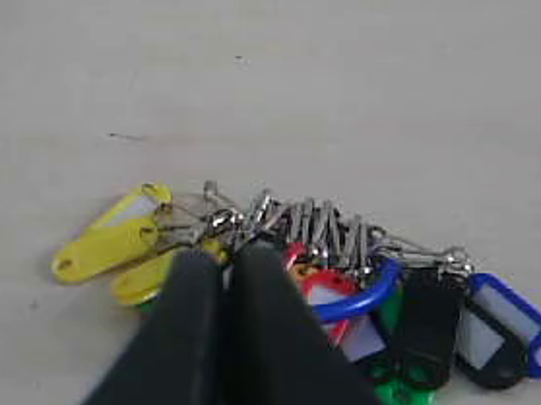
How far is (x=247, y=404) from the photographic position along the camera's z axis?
91mm

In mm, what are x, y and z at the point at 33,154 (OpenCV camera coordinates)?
(-122, -25, 492)

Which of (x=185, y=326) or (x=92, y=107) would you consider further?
(x=92, y=107)

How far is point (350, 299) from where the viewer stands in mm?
357

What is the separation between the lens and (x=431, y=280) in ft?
1.220

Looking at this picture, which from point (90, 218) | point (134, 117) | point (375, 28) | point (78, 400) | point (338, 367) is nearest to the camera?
point (338, 367)

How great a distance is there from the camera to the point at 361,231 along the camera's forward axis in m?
0.404

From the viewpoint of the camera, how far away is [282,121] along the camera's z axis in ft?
1.628

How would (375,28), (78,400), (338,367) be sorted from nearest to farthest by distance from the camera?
(338,367) < (78,400) < (375,28)

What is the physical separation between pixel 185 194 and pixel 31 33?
20.9 cm

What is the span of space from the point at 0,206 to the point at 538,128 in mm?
263

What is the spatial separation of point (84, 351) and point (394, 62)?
24.5 cm

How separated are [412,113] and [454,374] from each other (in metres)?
0.168

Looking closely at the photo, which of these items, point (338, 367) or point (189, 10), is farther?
point (189, 10)

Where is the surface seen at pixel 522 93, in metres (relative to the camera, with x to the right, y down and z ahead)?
(0.130, -0.056, 0.495)

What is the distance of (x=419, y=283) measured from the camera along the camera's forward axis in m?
0.371

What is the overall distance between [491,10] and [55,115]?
10.37 inches

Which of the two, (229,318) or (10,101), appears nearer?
(229,318)

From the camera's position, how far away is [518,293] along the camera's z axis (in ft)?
1.277

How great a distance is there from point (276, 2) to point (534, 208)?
243 mm

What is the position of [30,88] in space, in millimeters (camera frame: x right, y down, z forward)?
(-139, -65, 545)

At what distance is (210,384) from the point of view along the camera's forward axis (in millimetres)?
89

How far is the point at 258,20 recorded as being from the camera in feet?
1.918
